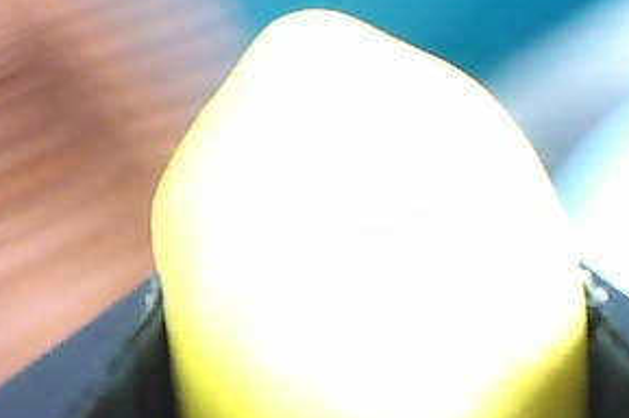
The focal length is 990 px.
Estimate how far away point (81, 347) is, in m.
0.11
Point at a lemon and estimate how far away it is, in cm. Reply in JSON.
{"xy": [371, 325], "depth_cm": 10.0}
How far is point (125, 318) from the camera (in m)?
0.11
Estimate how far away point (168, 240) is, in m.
0.11
